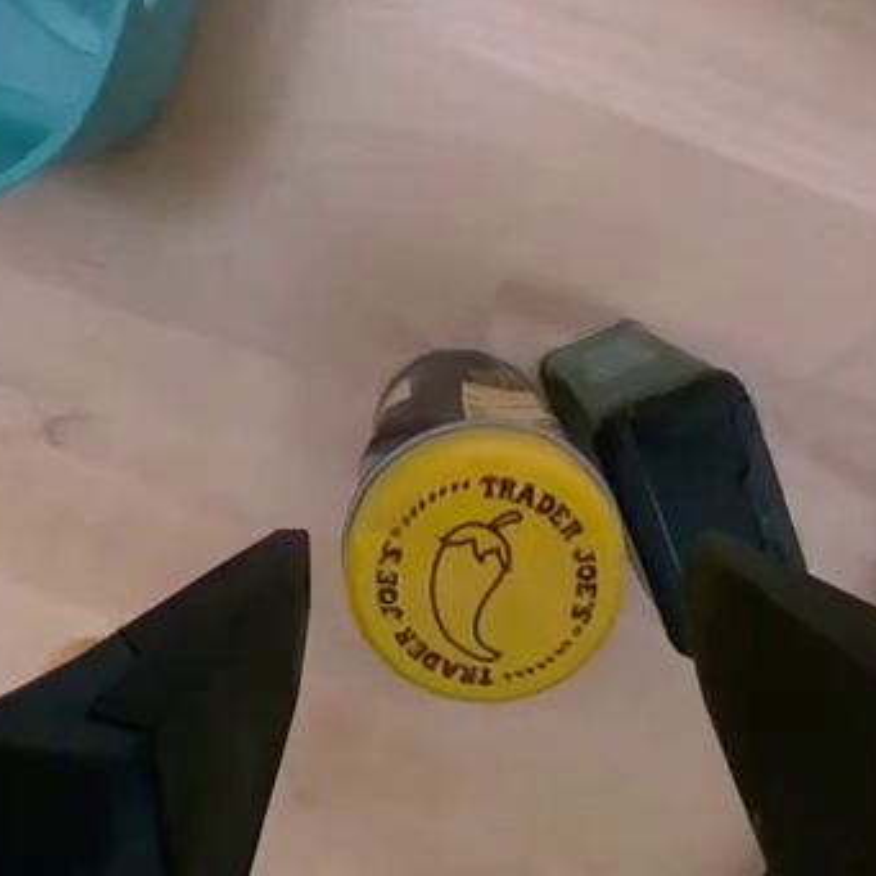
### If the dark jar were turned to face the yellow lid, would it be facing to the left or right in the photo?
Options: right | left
left

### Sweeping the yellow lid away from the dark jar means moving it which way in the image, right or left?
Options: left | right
left

